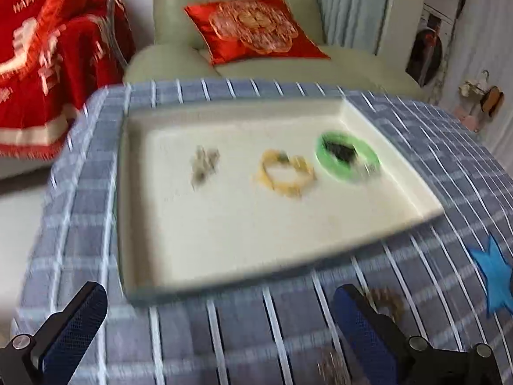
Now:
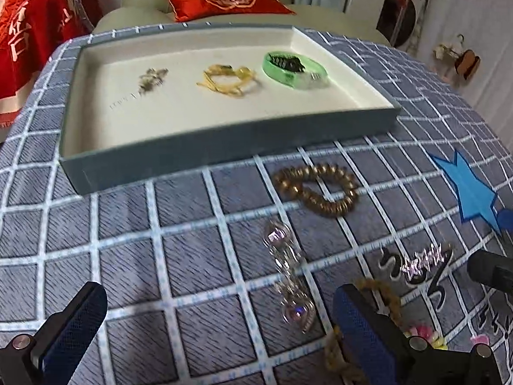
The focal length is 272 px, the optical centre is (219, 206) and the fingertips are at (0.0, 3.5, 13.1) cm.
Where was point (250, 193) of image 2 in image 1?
[307, 317]
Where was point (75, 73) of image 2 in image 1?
[120, 151]
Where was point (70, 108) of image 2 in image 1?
[119, 206]
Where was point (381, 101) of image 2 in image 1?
[434, 203]
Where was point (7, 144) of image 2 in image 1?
[47, 230]
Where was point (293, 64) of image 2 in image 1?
[347, 153]
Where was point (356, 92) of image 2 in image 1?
[412, 192]
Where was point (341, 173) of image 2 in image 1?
[391, 295]
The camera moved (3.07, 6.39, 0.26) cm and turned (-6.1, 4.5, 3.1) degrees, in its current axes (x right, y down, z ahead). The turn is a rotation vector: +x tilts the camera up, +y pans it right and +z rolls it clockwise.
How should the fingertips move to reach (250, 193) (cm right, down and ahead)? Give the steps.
In image 1: (307, 317)
Lens distortion: too large to triangulate
Depth by eye ≈ 17.6 cm
Right of the camera = (x - centre x) · depth / focal length = (250 - 219) · 17.6 / 272 = 2.0 cm
Down from the camera = (y - centre y) · depth / focal length = (193 - 206) · 17.6 / 272 = -0.8 cm
From the fingertips = (right, down, depth) - fingertips = (2.0, -0.8, 17.6) - (0.0, 3.5, 13.1) = (2.0, -4.3, 4.5) cm
Between the fingers? no
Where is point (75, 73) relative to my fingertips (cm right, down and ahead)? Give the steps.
In image 1: (120, 151)
Lens distortion: too large to triangulate
Depth by eye ≈ 21.3 cm
Right of the camera ≈ -13.9 cm
Down from the camera ≈ -13.0 cm
From the fingertips = (right, down, depth) - fingertips = (-13.9, -13.0, 21.3) - (0.0, 3.5, 13.1) = (-13.9, -16.5, 8.2) cm
Between the fingers? no
